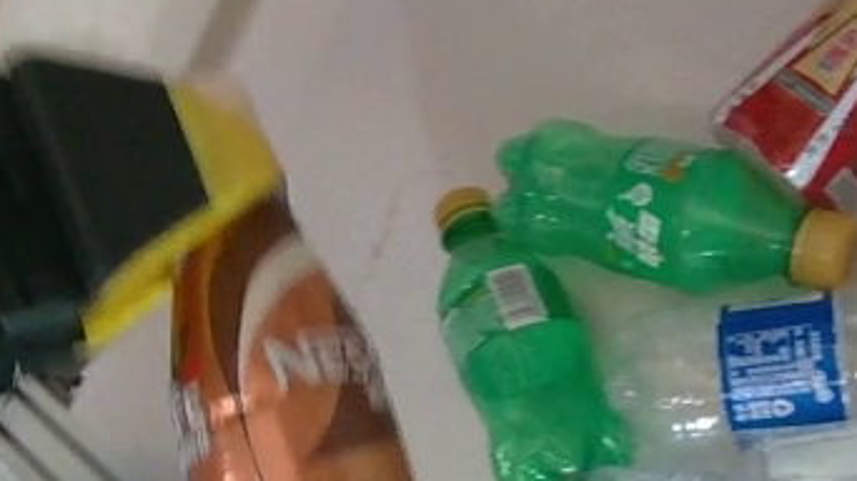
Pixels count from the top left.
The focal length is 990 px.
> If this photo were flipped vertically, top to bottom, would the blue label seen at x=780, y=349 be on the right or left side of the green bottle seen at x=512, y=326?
Right.
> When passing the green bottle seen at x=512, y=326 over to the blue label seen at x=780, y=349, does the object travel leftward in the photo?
No.
